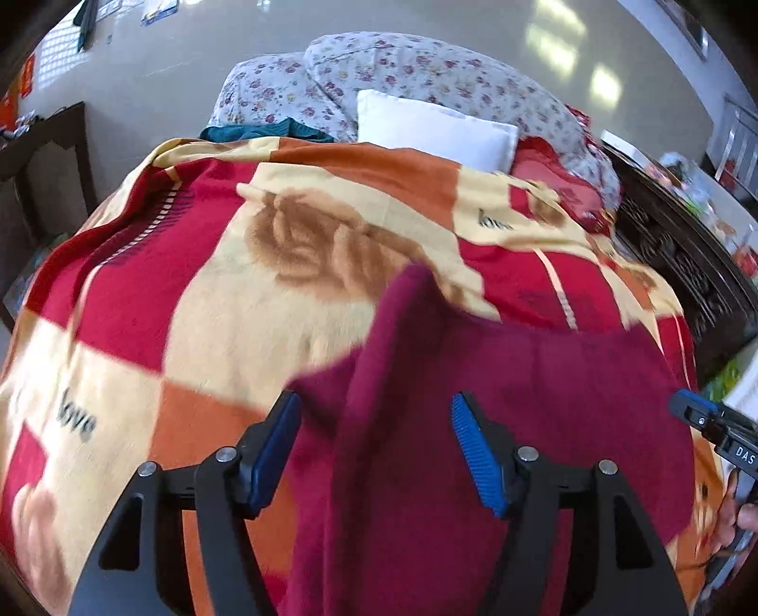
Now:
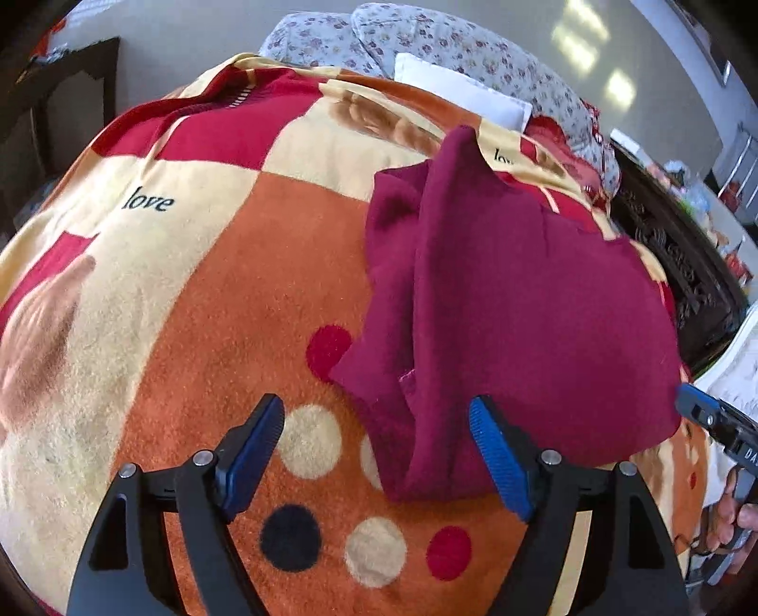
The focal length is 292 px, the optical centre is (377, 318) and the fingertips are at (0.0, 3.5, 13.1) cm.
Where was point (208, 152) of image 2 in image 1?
[116, 343]
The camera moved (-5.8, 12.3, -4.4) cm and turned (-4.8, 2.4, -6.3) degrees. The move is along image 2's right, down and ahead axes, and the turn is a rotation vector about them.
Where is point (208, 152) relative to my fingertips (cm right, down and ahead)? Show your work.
In image 1: (116, 343)
Lens distortion: too large to triangulate
Depth ≈ 18.3 cm
Right of the camera ≈ -14.0 cm
Down from the camera ≈ -13.8 cm
Offset = (right, down, depth) − fingertips = (-14.0, -13.8, 18.3) − (0.0, 3.5, 13.1) = (-14.0, -17.3, 5.2) cm
Between the fingers? no
